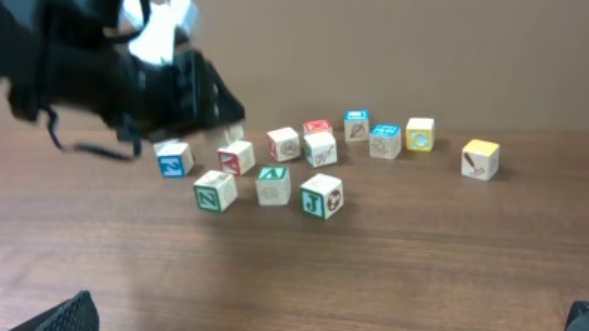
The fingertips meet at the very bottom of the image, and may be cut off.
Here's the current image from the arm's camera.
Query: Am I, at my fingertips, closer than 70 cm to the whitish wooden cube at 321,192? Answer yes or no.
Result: Yes.
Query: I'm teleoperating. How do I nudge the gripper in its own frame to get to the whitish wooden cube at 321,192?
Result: 1.1 cm to the left, 15.6 cm down, 32.4 cm forward.
